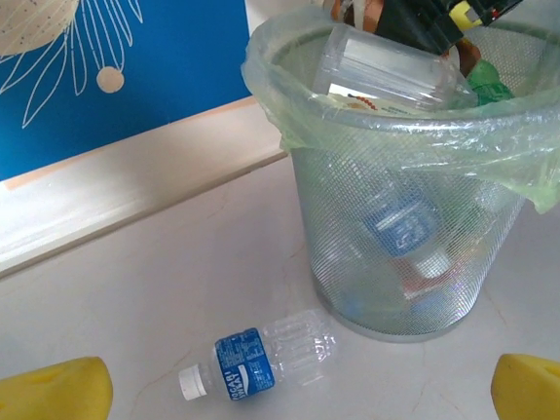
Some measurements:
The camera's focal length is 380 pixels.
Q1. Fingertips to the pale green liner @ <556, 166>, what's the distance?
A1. approx 0.271 meters

